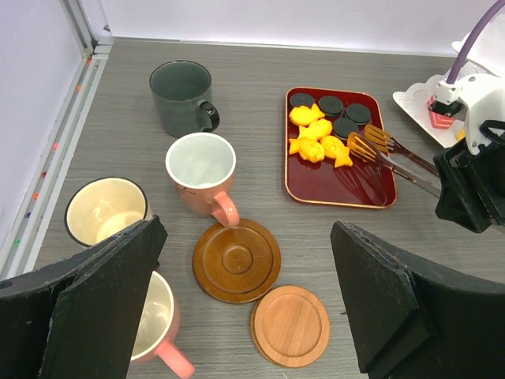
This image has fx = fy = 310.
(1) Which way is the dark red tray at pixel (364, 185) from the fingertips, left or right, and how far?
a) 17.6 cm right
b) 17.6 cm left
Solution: a
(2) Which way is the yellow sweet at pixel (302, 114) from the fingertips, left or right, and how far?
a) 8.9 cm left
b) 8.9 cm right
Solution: b
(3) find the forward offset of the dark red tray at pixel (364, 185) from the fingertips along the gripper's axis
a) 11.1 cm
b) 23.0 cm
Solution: b
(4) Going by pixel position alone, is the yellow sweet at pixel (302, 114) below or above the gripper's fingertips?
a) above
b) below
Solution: a
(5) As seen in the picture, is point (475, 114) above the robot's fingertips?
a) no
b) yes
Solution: b
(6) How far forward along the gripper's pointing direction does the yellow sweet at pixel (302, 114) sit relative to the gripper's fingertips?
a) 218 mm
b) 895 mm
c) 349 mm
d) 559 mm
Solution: c
